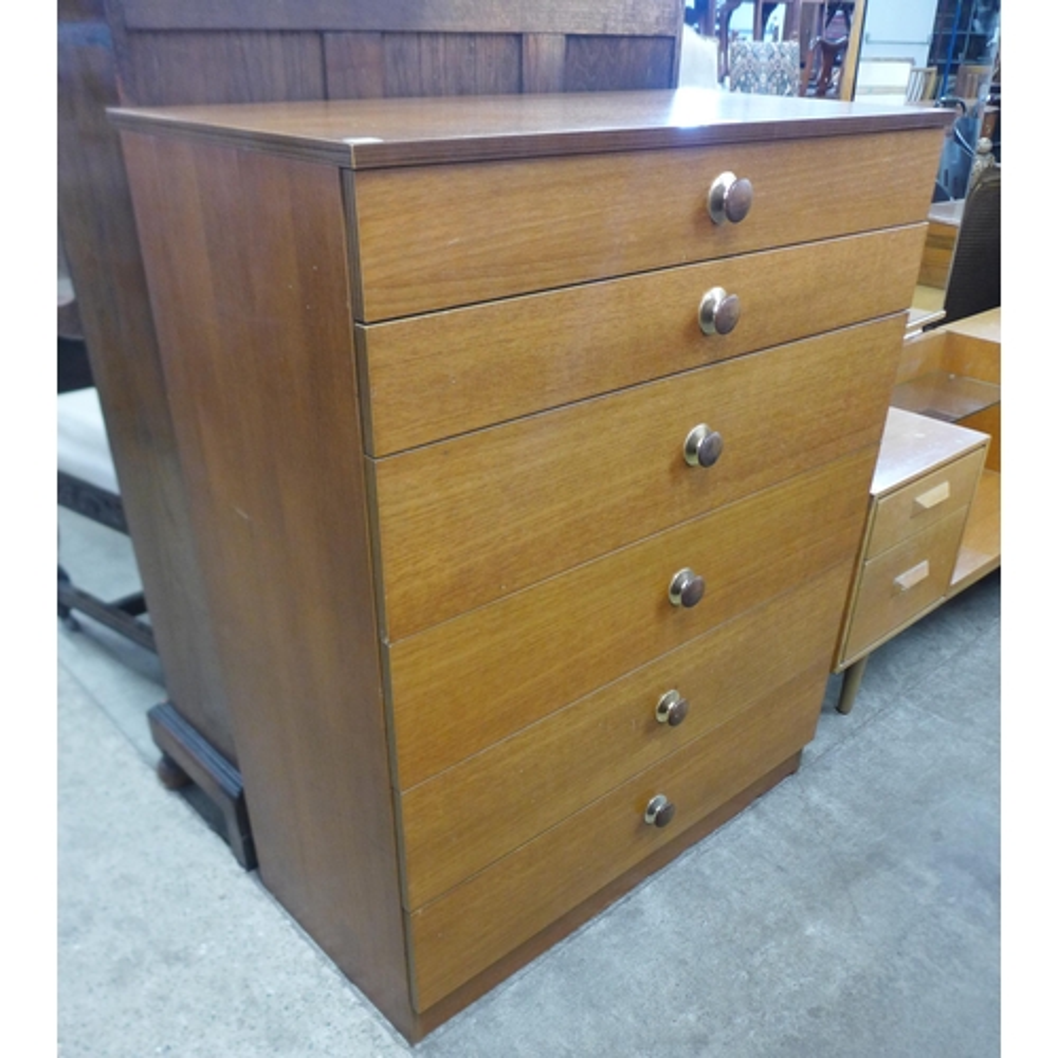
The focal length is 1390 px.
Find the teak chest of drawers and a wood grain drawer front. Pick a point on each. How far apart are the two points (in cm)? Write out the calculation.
Teak chest of drawers: pixel (521, 479), depth: about 141.8 cm
Wood grain drawer front: pixel (614, 214), depth: about 136.7 cm
Gap across the image: about 27.4 cm
Depth gap = 141.8 - 136.7 = 5.1 cm
Distance = sqrt(gap across the image^2 + depth gap^2) = sqrt(27.4^2 + 5.1^2) = 27.9 cm
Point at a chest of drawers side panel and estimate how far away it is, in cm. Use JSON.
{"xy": [284, 521], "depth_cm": 147.5}
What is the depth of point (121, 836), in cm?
204.3
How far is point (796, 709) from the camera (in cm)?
204.9
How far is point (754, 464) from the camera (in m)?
1.669
